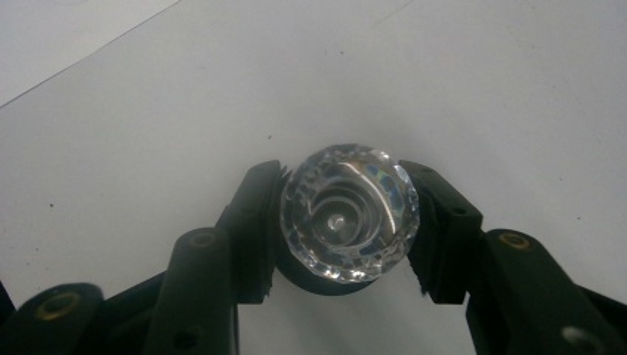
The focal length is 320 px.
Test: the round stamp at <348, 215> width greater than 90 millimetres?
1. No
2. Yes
1

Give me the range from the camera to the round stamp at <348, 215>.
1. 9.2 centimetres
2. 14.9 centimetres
1

